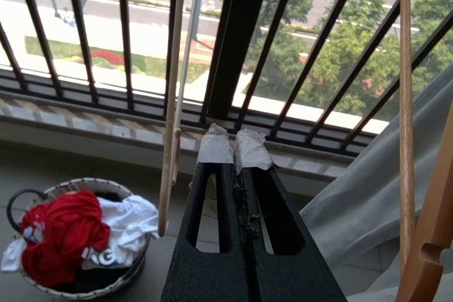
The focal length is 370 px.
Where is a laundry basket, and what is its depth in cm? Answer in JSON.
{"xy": [99, 281], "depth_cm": 101.6}
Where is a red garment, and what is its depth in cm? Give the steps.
Position in the image: (76, 231)
Edge pixels: (47, 203), (76, 270)
Span in the image = √((76 - 47)² + (270 - 203)²) = 73 px
Actual span ≈ 19.8 cm
Distance from the camera = focal length × actual span / span in the image = 370 × 19.8 / 73 = 100.4 cm
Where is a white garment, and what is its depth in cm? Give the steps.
Position in the image: (129, 217)
Edge pixels: (119, 201), (120, 267)
Span in the image = √((120 - 119)² + (267 - 201)²) = 66 px
Actual span ≈ 18.5 cm
Distance from the camera = focal length × actual span / span in the image = 370 × 18.5 / 66 = 103.7 cm
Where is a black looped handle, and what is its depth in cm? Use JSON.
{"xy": [41, 194], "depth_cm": 110.3}
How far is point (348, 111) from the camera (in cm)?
119.4
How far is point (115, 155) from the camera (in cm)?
140.9
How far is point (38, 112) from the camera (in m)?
1.284
